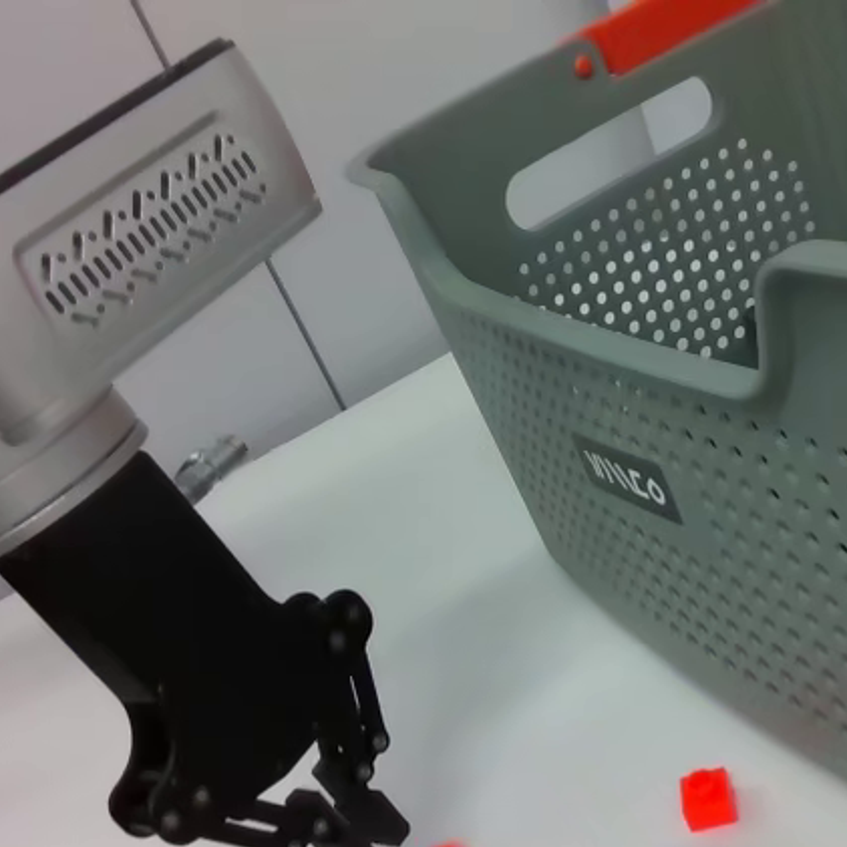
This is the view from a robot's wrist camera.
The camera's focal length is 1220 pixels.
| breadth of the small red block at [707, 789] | 16 millimetres |
